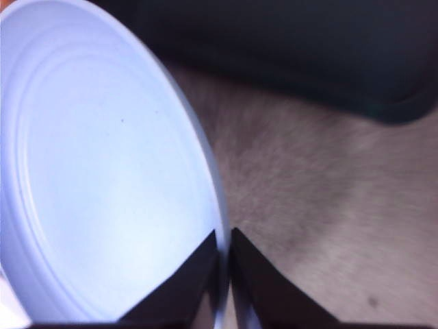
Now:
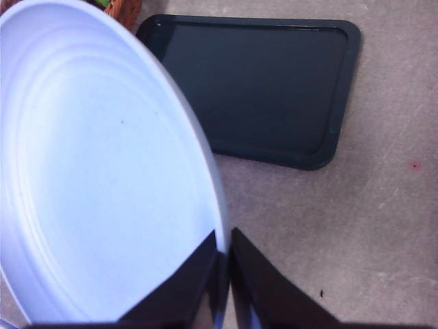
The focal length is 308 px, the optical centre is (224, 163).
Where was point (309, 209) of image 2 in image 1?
[378, 187]
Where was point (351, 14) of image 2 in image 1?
out of view
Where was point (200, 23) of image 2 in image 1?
out of view
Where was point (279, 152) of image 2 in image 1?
[344, 92]
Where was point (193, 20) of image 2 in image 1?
out of view
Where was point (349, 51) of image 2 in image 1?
out of view
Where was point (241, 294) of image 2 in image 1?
on the gripper
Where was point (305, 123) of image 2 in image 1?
[397, 44]
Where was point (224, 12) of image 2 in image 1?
out of view
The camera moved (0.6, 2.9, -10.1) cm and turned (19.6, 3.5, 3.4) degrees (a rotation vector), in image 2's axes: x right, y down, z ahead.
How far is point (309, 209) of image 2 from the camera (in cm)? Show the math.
Same point in image 1: (378, 187)
Lens distortion: small
Without the rotation = (378, 187) rotated by (-19.6, -3.5, -3.4) degrees = (371, 288)
Shift in y = 288 - 209 = 79 px
Pixels from centre = 288 - 163 = 125 px
Depth = (focal length * move down - pixels from centre * move ahead) / shift = (308 * 2.9 - 125 * (-10.1)) / 79 = (893.2 - (-1262.5)) / 79 = 2155.7 / 79 = 27.3 cm
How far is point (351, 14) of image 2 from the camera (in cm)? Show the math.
Same point in image 1: out of view, so can't triangulate
Depth by eye: about 32.1 cm
